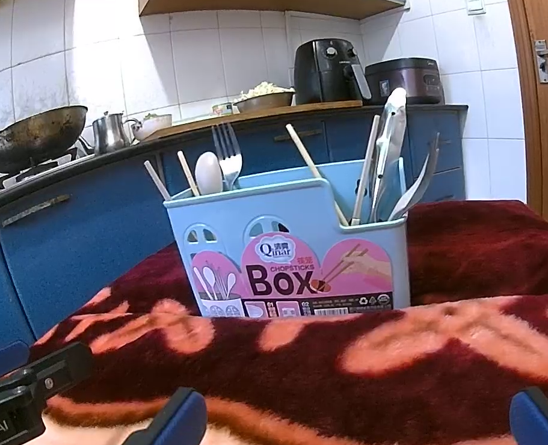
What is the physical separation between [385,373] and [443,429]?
0.05 meters

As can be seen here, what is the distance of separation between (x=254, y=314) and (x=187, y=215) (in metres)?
0.10

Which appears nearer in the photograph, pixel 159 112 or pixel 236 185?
pixel 236 185

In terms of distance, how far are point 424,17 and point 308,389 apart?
169.9cm

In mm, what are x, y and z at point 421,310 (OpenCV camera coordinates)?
(102, 60, 236)

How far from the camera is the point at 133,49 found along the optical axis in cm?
114.7

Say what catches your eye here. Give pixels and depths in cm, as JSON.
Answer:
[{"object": "blue holder", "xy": [296, 241], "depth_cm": 26.1}]

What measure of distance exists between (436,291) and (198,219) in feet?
0.68

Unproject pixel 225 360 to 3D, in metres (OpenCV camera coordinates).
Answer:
(-0.034, 0.089, 0.231)

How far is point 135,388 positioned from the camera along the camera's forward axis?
224 millimetres

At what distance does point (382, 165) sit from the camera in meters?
0.28

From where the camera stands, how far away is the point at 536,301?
199 mm

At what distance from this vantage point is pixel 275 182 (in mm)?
317

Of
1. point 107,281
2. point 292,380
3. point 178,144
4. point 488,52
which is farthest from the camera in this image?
point 488,52

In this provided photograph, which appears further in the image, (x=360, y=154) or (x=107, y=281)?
(x=360, y=154)

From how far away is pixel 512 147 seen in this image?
123.4 cm

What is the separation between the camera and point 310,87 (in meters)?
1.27

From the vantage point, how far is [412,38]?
1.47 metres
